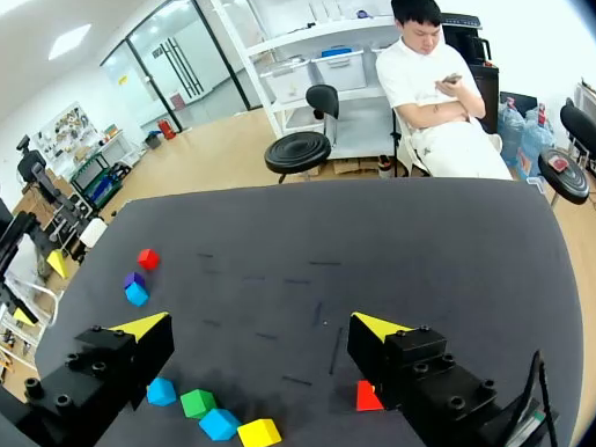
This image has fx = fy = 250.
Question: The lone red cube @ (368, 396) is how far from the camera in millimetres? Return JSON.
Answer: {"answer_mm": 193}

Question: How far from the camera would you say point (82, 125) is in millimetres? Return JSON.
Answer: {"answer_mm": 2976}

Question: Can you tell if point (260, 171) is more than 870 mm away from the camera? Return JSON.
Answer: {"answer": true}

Question: What's the distance from my viewpoint to point (96, 105) in millimetres? Return JSON.
Answer: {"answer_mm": 3143}

Question: Which one is more in the foreground, point (463, 285) or point (370, 68)? Return JSON.
Answer: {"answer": "point (463, 285)"}

